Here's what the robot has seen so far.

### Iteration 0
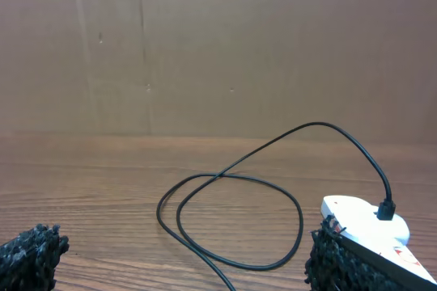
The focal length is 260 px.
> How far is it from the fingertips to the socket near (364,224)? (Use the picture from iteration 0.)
27.4 cm

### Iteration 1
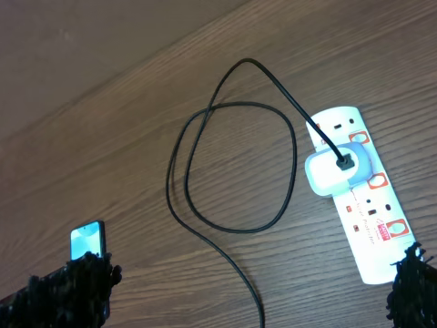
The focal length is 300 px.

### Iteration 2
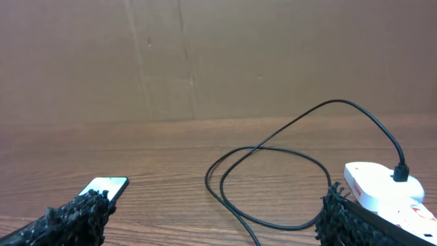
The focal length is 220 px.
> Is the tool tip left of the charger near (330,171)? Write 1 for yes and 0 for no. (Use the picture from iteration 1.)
1
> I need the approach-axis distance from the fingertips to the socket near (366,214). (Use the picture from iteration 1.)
20.0 cm
